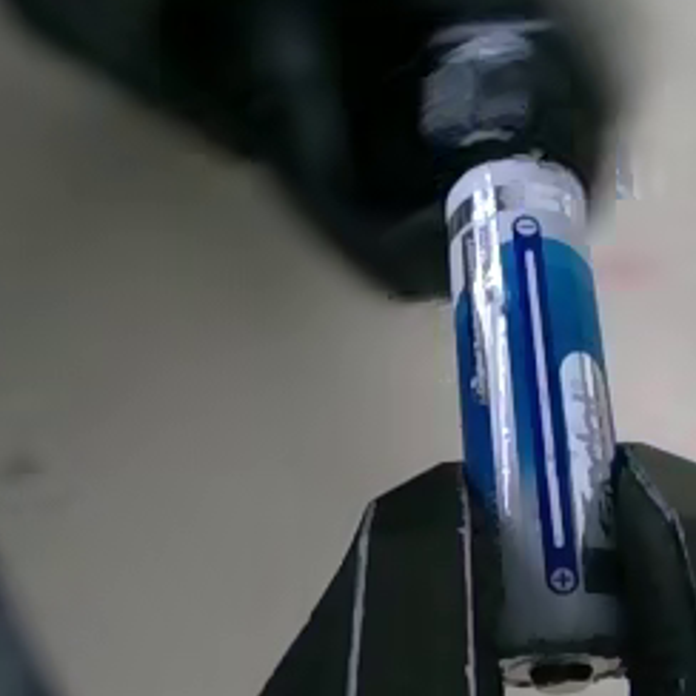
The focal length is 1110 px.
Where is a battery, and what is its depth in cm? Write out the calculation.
Position in the image: (529, 383)
Edges: (463, 423), (608, 412)
Apparent size = √((608 - 463)² + (423 - 412)²) = 145 px
Actual size ≈ 1.3 cm
Depth = focal length · actual size / apparent size = 1110 · 1.3 / 145 = 10.0 cm
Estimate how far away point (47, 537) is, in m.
0.208
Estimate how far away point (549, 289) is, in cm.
10.6
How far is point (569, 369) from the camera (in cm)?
9.9
